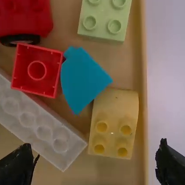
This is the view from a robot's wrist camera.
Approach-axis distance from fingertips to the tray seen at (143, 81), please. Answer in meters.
0.054 m.
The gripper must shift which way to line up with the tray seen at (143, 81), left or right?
Right.
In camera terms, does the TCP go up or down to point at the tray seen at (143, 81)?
Up.
